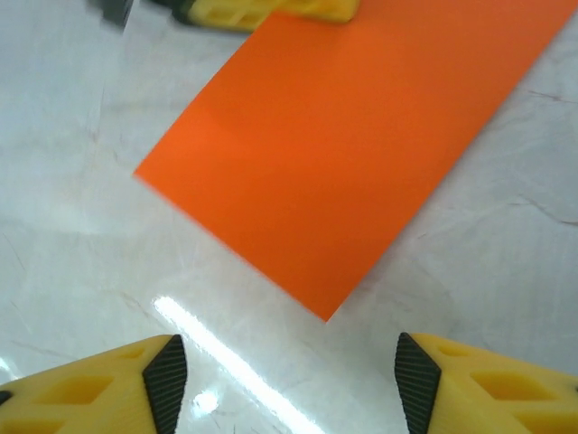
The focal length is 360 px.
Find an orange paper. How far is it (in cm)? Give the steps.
Position in the image: (313, 146)
Opposite edges: (270, 17), (453, 164)
Apparent size = sqrt((453 - 270)^2 + (164 - 17)^2) = 235 px
Real size ≈ 9.4 cm
Depth = focal length * real size / apparent size = 360 * 9.4 / 235 = 14.4 cm
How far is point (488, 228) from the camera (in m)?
0.147
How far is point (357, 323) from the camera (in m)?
0.154
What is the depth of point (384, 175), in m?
0.144
